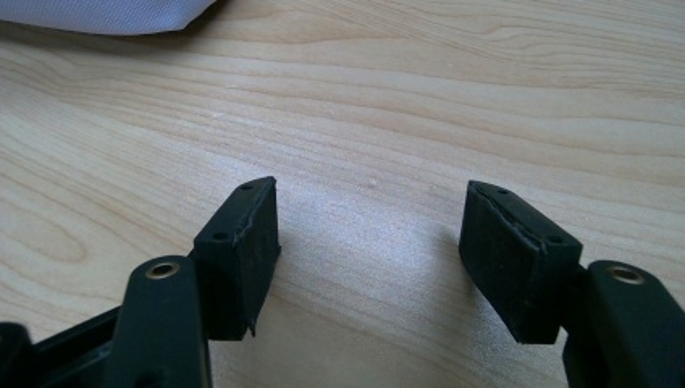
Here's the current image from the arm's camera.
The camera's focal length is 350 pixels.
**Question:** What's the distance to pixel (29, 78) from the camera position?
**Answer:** approximately 140 millimeters

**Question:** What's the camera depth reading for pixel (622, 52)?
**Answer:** approximately 153 millimeters

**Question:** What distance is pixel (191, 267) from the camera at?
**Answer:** approximately 64 millimeters

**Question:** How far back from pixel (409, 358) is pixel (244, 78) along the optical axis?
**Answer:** approximately 50 millimeters

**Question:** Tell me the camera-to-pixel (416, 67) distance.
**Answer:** approximately 147 millimeters

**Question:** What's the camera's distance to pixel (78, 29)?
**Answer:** approximately 139 millimeters

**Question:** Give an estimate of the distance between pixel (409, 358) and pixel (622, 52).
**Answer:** approximately 161 millimeters

